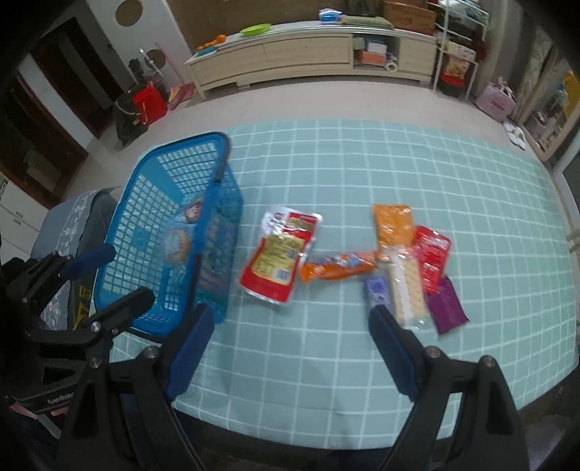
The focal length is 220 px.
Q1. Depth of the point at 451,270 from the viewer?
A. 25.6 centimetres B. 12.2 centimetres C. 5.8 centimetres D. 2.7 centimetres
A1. A.

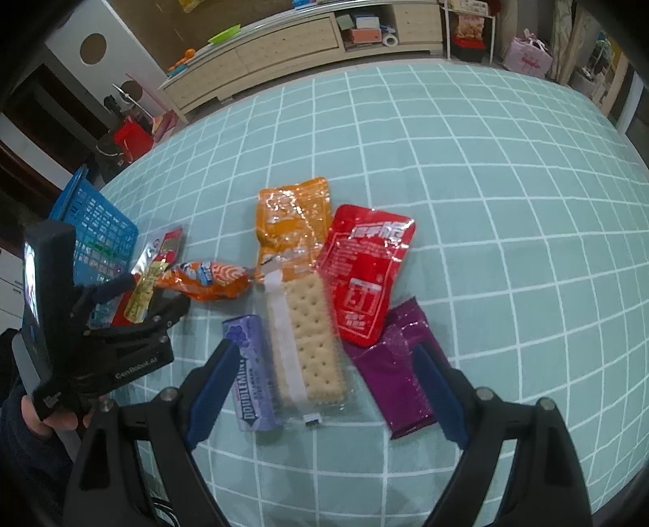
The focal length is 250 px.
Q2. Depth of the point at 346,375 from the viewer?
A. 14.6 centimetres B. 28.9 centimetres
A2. A.

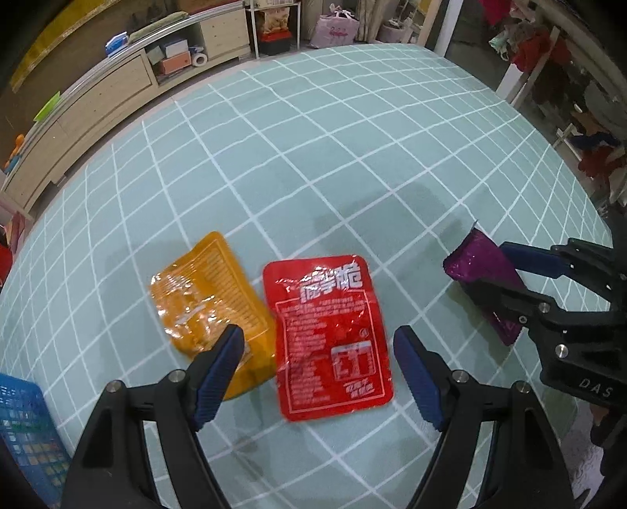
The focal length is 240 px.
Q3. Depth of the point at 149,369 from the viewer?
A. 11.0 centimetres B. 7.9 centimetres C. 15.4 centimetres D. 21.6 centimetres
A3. A.

